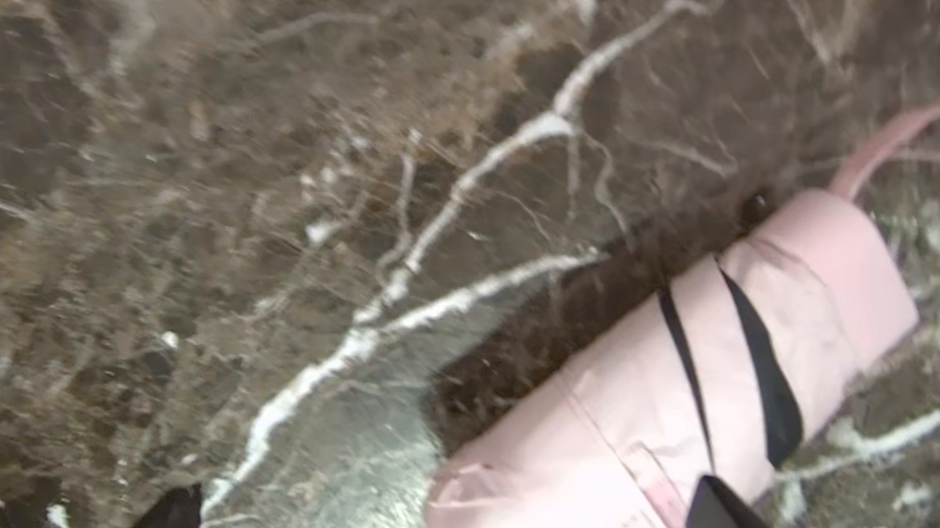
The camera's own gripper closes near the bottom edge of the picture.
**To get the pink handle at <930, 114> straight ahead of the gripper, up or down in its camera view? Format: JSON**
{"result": "up"}

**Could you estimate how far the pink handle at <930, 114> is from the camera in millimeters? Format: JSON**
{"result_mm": 160}

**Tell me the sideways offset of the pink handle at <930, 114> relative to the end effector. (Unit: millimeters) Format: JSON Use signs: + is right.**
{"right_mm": 147}

